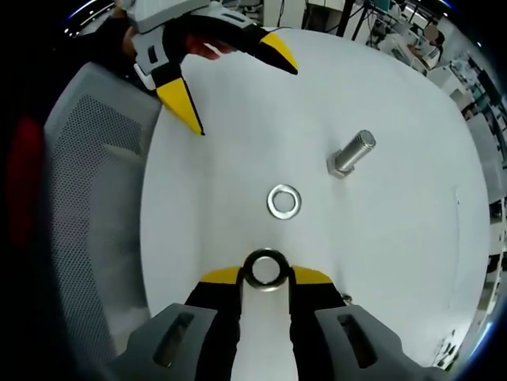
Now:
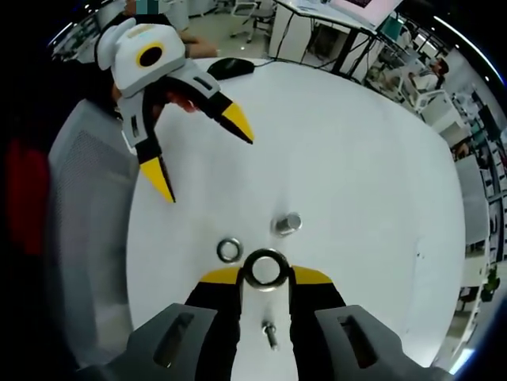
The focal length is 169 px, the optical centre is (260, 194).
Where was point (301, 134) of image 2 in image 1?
[330, 80]
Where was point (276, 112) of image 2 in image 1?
[299, 63]
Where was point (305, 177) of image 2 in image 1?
[347, 116]
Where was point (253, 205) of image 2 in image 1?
[302, 144]
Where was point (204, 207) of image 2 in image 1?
[242, 152]
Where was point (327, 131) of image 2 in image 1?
[353, 79]
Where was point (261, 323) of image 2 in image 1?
hidden
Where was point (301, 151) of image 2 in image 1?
[335, 93]
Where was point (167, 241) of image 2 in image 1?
[195, 204]
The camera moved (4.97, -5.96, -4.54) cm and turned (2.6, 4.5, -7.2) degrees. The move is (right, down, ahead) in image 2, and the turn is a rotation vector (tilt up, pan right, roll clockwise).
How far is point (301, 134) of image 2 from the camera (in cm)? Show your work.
Match in image 1: (330, 80)
Lens distortion: too large to triangulate
Depth ≈ 27.9 cm
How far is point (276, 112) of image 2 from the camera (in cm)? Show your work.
Match in image 1: (299, 63)
Lens distortion: too large to triangulate
Depth ≈ 28.8 cm
